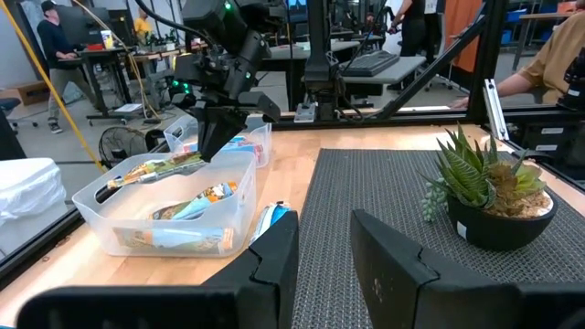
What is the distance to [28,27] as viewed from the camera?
363.7 cm

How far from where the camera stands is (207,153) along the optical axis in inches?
16.18

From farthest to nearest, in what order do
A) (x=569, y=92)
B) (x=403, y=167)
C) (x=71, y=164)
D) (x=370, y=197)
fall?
(x=71, y=164) → (x=569, y=92) → (x=403, y=167) → (x=370, y=197)

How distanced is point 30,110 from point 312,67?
5.863 meters

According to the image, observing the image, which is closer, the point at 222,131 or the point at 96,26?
the point at 222,131

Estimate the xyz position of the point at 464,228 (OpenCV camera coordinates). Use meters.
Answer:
(0.192, 0.068, 0.332)

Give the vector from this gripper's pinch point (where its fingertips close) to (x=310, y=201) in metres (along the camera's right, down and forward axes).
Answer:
(0.013, 0.032, 0.343)

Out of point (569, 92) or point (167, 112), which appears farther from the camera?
point (167, 112)

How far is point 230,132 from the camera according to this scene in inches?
16.87

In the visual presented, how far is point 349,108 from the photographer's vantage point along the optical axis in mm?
790

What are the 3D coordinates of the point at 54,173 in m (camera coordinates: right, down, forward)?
(-1.082, 0.023, 1.317)

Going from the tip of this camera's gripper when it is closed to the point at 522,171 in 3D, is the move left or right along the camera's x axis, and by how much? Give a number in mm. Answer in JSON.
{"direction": "right", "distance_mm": 223}

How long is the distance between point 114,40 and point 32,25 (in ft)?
3.563

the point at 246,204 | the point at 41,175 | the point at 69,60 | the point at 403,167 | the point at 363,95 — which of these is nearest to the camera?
the point at 246,204

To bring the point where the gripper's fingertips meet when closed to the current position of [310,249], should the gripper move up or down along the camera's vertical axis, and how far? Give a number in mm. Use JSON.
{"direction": "down", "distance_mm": 79}

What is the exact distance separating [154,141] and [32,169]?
37.20 inches

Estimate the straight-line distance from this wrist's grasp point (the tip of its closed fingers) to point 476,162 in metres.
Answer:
0.268

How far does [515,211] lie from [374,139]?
1.278 feet

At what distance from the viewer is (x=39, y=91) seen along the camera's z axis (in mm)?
4933

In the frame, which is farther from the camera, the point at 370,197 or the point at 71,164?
the point at 71,164

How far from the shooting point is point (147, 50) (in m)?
4.219

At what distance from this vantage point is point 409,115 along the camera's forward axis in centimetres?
74.3

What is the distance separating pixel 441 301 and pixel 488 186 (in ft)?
0.961

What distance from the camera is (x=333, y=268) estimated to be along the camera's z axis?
0.328 metres

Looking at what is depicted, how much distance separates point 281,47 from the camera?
1.297m

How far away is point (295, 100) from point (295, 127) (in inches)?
18.02

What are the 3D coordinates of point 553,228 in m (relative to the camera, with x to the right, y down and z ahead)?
(0.317, 0.075, 0.359)
